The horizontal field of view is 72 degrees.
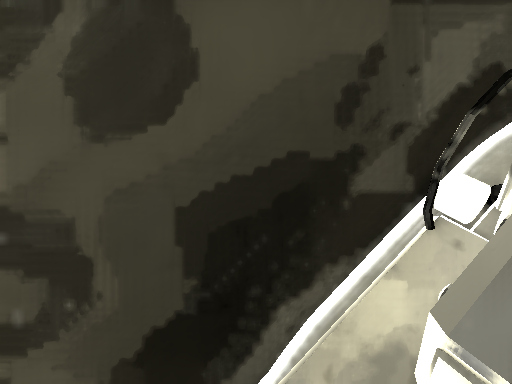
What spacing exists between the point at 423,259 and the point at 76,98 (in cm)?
30.7

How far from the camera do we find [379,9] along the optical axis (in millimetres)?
160

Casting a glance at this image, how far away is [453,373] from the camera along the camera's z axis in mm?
114

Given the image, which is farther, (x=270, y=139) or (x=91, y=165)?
(x=270, y=139)

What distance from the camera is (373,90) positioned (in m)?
0.196

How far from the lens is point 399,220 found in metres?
0.393

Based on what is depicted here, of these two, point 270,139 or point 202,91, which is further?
point 270,139

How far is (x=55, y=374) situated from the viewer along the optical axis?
133 mm

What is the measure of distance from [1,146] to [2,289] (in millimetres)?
42

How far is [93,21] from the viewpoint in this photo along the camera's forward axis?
68mm

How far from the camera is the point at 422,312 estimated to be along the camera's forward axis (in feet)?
0.920

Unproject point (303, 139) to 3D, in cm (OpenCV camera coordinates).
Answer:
(2.4, -2.6, 17.5)

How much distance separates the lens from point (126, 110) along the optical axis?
0.305 ft

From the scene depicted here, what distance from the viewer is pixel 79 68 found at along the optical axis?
73 millimetres

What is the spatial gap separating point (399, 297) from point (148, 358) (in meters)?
0.206

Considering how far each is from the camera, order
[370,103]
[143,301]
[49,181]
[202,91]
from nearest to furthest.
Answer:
[49,181]
[202,91]
[143,301]
[370,103]

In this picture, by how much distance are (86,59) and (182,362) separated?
0.654 feet

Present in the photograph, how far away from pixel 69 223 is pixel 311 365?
0.789 feet

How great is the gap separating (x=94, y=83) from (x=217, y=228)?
10.1 centimetres

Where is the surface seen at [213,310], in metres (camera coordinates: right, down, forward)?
(-0.025, 0.070, 0.208)

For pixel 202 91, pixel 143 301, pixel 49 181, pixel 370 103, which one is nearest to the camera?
pixel 49 181

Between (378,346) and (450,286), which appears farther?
(378,346)

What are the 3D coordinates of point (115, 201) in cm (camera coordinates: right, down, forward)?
(-4.4, 0.3, 11.0)
